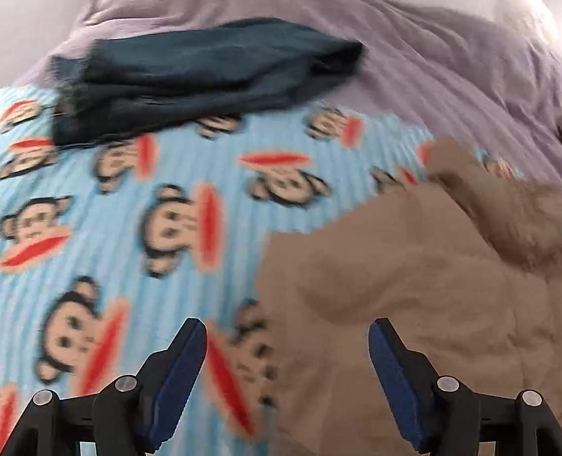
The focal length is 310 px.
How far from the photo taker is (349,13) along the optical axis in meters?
0.617

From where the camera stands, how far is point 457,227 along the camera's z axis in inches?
9.12

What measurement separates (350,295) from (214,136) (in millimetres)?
212

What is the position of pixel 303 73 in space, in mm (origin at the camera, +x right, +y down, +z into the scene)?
(29, -212, 383)

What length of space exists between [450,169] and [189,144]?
0.258 m

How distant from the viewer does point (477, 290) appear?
0.193 m

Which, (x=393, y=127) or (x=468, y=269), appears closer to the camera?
(x=468, y=269)

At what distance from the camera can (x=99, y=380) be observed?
155 mm

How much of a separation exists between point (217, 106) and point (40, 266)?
0.242 metres

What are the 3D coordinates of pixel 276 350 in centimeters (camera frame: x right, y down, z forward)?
(-0.2, 6.7, 15.9)

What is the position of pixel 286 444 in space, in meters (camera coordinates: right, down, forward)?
(0.002, 0.111, 0.130)

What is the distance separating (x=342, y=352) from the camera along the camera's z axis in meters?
0.162

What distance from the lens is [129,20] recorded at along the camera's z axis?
48.3 cm

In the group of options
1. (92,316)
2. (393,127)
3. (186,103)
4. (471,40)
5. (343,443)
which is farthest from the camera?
(471,40)

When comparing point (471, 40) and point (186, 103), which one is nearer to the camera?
point (186, 103)

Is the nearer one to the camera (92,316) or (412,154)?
(92,316)

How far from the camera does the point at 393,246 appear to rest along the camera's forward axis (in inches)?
8.30

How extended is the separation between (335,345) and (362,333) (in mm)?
18

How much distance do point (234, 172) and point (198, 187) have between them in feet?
0.118

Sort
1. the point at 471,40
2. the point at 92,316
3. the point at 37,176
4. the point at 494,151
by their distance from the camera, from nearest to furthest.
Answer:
the point at 92,316 → the point at 37,176 → the point at 494,151 → the point at 471,40

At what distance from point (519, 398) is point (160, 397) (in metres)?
0.101

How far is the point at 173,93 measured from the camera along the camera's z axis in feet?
1.006

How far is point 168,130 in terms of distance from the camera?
0.971ft
